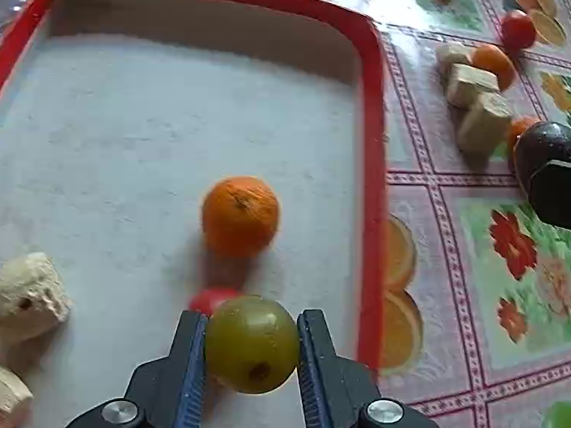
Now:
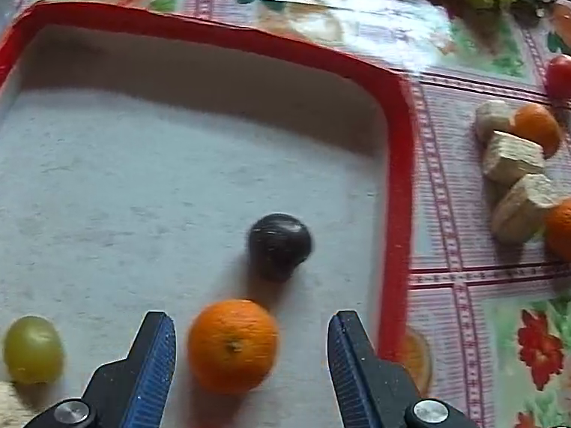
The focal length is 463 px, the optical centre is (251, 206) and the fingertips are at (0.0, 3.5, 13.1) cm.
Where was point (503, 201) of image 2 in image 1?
[465, 119]
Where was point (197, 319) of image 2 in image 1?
[210, 189]
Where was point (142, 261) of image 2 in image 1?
[158, 159]
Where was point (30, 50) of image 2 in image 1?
[57, 5]
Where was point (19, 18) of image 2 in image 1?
out of view
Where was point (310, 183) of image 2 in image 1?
[297, 101]
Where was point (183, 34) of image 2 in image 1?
out of view
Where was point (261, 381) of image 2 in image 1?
[267, 244]
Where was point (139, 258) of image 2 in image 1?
[155, 157]
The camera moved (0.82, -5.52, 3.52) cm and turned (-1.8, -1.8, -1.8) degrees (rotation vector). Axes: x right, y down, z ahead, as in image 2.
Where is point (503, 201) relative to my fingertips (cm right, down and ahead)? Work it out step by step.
In image 1: (465, 119)
Lens distortion: too large to triangulate
Estimated depth ≈ 21.7 cm
Right of the camera ≈ 13.3 cm
Down from the camera ≈ -0.3 cm
Offset = (right, down, depth) − fingertips = (13.3, -0.3, 21.7) − (0.0, 3.5, 13.1) = (13.3, -3.8, 8.6) cm
Between the fingers? no
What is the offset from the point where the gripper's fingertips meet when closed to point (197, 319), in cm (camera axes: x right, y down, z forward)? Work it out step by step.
In image 1: (210, 189)
Lens distortion: small
Corrected for the turn = (210, 189) rotated by (1.8, 1.8, 1.8) degrees = (225, 173)
Parallax in y = 173 − 319 = -146 px
Pixels from centre = 173 − 206 = -33 px
Depth = (focal length × move down − pixels from centre × move ahead) ÷ parallax = (463 × (-5.52) − (-33) × 3.52) ÷ (-146) = (-2555.76 − (-116.16)) ÷ (-146) = -2439.6 ÷ (-146) = 16.7 cm
Right of the camera = (x − centre x) × depth ÷ focal length = (197 − 251) × 16.7 ÷ 463 = -1.9 cm
Down from the camera = (y − centre y) × depth ÷ focal length = (319 − 206) × 16.7 ÷ 463 = 4.1 cm
Offset = (right, down, depth) − fingertips = (-1.9, 4.1, 16.7) − (0.0, 3.5, 13.1) = (-1.9, 0.6, 3.6) cm
Between the fingers? no
